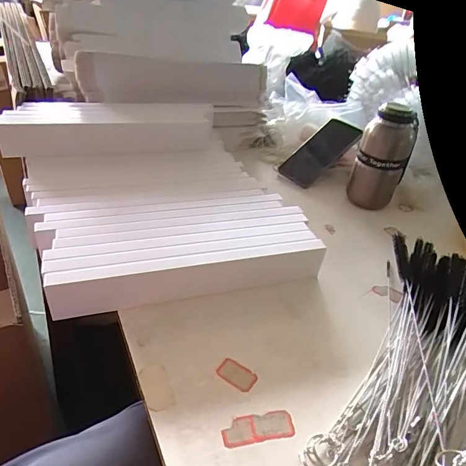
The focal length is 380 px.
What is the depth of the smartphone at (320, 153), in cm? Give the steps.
Opposite edges: (290, 180), (350, 124)
True size across the line of sight ≈ 15.2 cm
Apparent size = √((350 − 290)² + (180 − 124)²) = 82 px
Distance from the camera = focal length × true size / apparent size = 380 × 15.2 / 82 = 70.4 cm
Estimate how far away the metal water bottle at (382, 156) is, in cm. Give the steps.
Opposite edges: (401, 104), (363, 208)
True size across the line of sight ≈ 17.9 cm
Apparent size = √((401 − 363)² + (208 − 104)²) = 111 px
Distance from the camera = focal length × true size / apparent size = 380 × 17.9 / 111 = 61.3 cm
